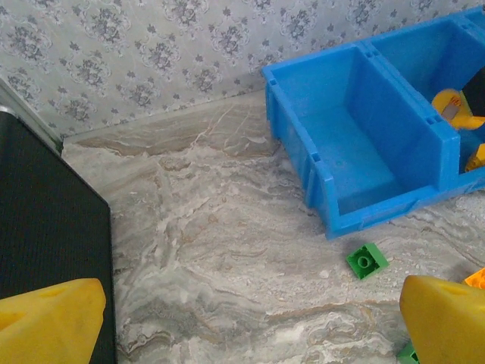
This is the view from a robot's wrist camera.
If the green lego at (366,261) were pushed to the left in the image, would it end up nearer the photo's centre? yes
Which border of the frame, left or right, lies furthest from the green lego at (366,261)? left
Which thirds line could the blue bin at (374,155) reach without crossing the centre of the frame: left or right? right
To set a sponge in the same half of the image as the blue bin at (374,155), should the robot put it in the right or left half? right
